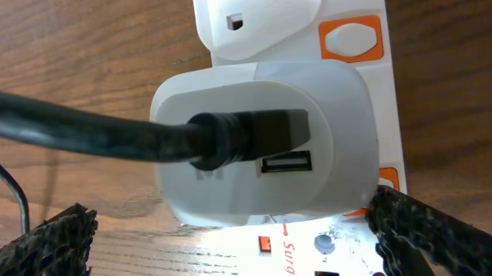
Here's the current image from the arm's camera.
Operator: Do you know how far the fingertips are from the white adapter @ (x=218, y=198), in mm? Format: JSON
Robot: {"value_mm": 19}
